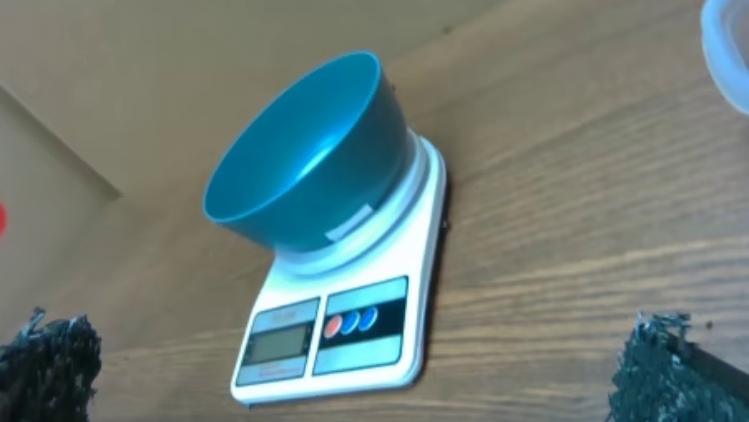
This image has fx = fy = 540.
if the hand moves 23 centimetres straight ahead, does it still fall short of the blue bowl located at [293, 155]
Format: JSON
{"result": true}
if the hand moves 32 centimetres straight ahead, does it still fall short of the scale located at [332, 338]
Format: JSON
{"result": false}
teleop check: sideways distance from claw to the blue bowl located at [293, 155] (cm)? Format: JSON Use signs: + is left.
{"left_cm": 6.4}
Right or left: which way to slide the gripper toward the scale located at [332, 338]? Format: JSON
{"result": "left"}
